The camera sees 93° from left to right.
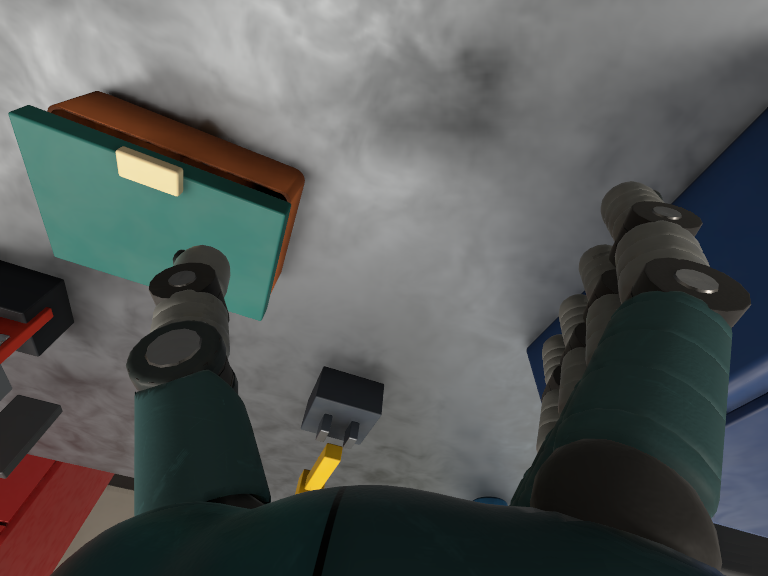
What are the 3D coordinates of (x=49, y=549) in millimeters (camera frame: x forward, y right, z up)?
(1484, -1357, -1060)

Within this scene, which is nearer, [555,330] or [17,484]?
[555,330]

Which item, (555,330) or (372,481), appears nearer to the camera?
(555,330)

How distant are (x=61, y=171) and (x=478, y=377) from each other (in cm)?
47.1

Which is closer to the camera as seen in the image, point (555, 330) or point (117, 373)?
point (555, 330)

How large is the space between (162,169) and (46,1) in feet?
0.521

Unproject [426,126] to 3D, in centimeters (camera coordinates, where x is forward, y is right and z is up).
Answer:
(29.5, 3.4, 13.0)

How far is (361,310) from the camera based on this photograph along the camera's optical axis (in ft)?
1.411

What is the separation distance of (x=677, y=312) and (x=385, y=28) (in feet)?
0.895

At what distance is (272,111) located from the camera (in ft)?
0.974

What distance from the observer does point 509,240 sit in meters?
0.355

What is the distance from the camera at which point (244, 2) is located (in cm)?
25.3

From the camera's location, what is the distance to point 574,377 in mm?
113

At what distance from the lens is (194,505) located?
1.94 inches

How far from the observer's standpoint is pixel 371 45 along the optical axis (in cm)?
26.3

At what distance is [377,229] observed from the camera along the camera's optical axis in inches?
14.13

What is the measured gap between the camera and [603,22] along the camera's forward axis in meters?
0.245

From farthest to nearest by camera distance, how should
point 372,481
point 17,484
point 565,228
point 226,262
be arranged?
1. point 17,484
2. point 372,481
3. point 565,228
4. point 226,262

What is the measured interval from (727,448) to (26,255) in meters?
0.682

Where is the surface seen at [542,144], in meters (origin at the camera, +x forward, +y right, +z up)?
(0.297, 0.129, 0.116)

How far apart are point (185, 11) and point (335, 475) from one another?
0.728 m

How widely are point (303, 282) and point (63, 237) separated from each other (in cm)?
20.8

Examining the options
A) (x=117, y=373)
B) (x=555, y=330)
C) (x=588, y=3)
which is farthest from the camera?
(x=117, y=373)
